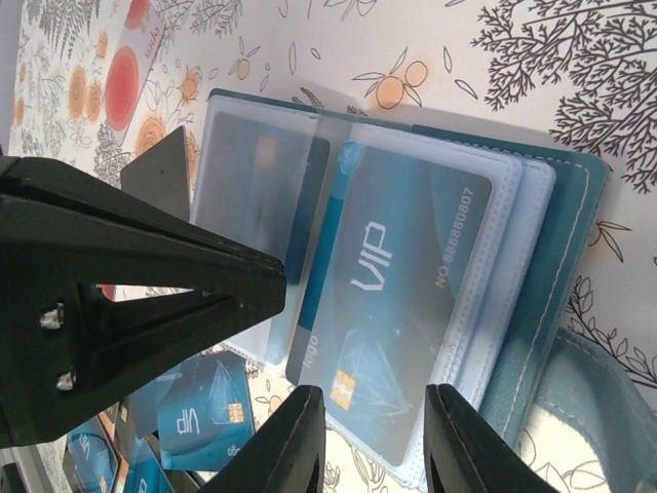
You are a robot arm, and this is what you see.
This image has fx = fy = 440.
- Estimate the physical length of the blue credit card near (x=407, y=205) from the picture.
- ~85 millimeters
